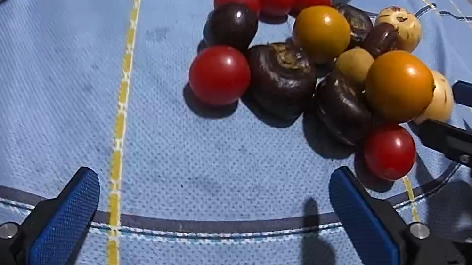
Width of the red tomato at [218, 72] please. 29 millimeters
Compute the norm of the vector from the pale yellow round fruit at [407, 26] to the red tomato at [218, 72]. 157 millimeters
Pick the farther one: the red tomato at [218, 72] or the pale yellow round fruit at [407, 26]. the pale yellow round fruit
